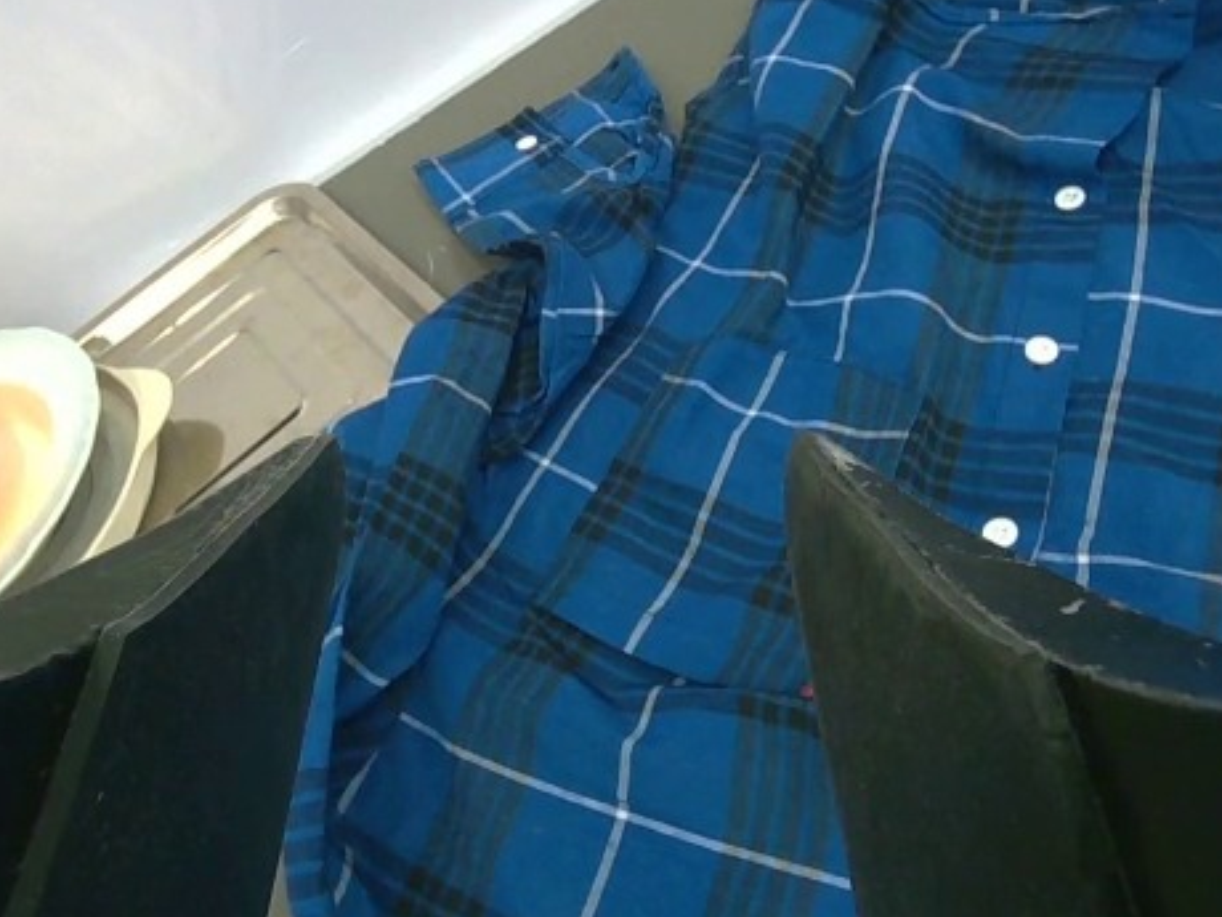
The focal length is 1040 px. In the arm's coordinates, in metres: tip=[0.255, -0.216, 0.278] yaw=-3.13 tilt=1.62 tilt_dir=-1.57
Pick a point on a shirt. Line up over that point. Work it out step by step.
Shirt: pixel (1024, 229)
Spot straight below the gripper: (810, 911)
Error right in the picture ≈ 0.137 m
Error up in the picture ≈ 0.262 m
Picture right, in the arm's axes = (cos(yaw), sin(yaw)) = (cos(-3.13), sin(-3.13)) = (-1.000, -0.012)
Picture up, in the arm's axes = (-sin(yaw), cos(yaw)) = (0.012, -1.000)
Move = error right × picture right + error up × picture up = 0.137 × (-1.000, -0.012) + 0.262 × (0.012, -1.000) = (-0.134, -0.264) m
New position = tip + move = (0.255, -0.216) + (-0.134, -0.264) = (0.121, -0.480) m
Distance to move = √((-0.134)² + (-0.264)²) = 0.296 m
Lined up before moving (within 0.02 m)? 0.296 ≥ 0.02, so no
